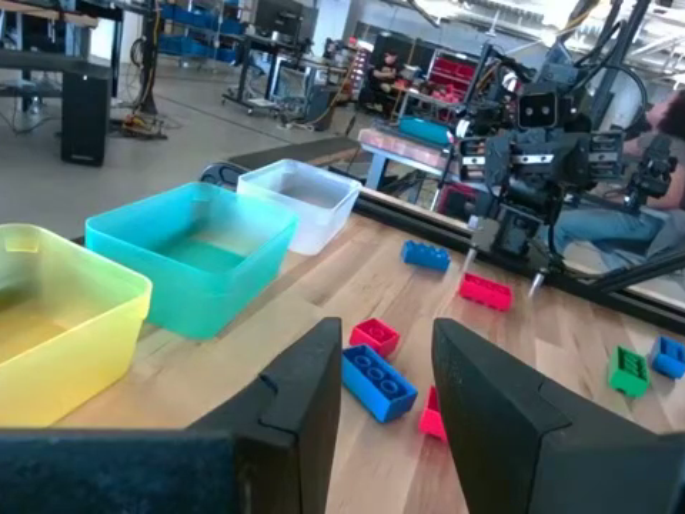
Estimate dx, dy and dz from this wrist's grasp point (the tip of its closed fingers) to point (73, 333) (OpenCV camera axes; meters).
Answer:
(-0.151, 0.019, 0.130)

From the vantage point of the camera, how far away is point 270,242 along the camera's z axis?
0.422 metres

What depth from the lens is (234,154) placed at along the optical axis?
4.358 meters

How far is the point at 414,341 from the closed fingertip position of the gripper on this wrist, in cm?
35.6

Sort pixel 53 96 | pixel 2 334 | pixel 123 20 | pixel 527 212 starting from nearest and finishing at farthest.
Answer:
pixel 2 334 < pixel 527 212 < pixel 53 96 < pixel 123 20

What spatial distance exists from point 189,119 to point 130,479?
559.7 centimetres

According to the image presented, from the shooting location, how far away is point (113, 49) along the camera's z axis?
4.316 m

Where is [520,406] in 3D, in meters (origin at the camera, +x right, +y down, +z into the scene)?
(0.026, 0.022, 0.066)

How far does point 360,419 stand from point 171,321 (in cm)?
16.5

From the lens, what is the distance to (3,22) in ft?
11.167

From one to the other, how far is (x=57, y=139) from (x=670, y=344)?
13.120ft

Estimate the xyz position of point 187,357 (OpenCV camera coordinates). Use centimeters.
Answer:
(-11.6, 7.6, 34.9)

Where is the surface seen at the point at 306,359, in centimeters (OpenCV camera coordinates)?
(-0.6, 1.8, 8.2)

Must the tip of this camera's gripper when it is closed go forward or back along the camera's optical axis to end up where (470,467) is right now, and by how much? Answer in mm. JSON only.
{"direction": "back", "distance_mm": 26}

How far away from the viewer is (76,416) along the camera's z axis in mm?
274

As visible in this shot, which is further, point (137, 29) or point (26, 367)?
point (137, 29)

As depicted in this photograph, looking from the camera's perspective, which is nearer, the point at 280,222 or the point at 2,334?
the point at 2,334

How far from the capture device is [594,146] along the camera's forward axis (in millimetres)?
540

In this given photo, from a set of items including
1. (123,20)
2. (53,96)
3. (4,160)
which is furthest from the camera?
(123,20)

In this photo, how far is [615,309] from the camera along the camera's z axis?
27.10 inches

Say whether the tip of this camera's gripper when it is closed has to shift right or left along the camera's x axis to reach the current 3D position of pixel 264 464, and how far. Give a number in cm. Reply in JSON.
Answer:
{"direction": "left", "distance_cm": 1.9}

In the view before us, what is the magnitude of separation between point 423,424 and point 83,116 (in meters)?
3.402

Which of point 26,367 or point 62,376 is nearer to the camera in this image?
point 26,367

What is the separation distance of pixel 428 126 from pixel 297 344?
1884 mm

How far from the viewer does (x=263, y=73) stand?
551.5 centimetres

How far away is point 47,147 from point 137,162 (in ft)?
1.915

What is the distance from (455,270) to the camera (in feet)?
2.176
